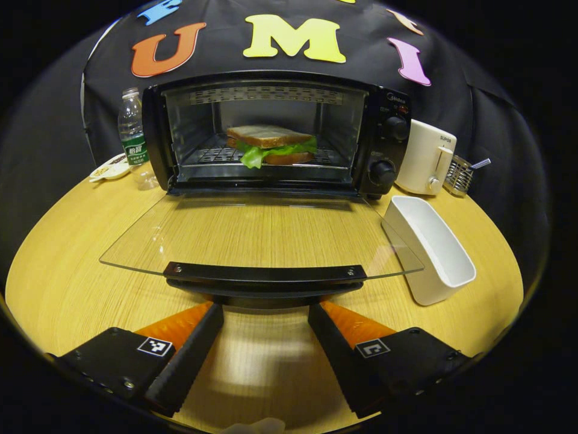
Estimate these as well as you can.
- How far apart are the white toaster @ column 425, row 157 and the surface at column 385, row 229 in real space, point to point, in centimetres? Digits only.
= 18.6
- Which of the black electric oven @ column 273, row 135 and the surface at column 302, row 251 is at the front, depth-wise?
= surface at column 302, row 251
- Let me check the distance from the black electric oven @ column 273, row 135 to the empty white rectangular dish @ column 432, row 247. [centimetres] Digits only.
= 25.4
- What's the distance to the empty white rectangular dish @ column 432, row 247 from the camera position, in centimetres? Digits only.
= 18.3
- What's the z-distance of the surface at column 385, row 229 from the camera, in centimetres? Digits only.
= 21.3
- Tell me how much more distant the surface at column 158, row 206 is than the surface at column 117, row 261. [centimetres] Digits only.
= 8.8
